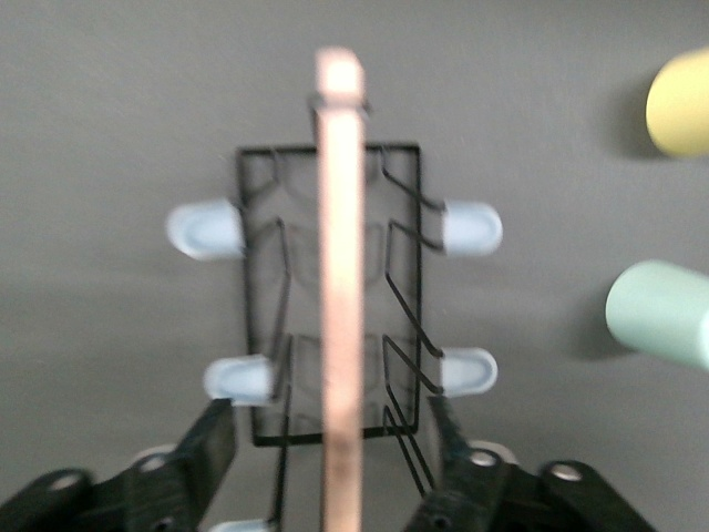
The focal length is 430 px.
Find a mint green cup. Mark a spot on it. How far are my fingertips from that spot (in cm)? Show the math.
Where the fingertips would meet: at (330, 433), depth ~ 16.4 cm
Mint green cup: at (658, 299), depth ~ 29.8 cm
Ahead = object depth - fingertip depth = 29.8 - 16.4 = 13.4 cm
Right of the fingertips ~ 22.1 cm
Down from the fingertips ~ -4.2 cm
Distance = sqrt(ahead**2 + right**2 + down**2) = sqrt(13.4**2 + 22.1**2 + (-4.2)**2) = 26.2 cm
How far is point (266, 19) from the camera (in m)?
0.299
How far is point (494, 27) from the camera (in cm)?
31.2
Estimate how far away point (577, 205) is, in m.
0.339
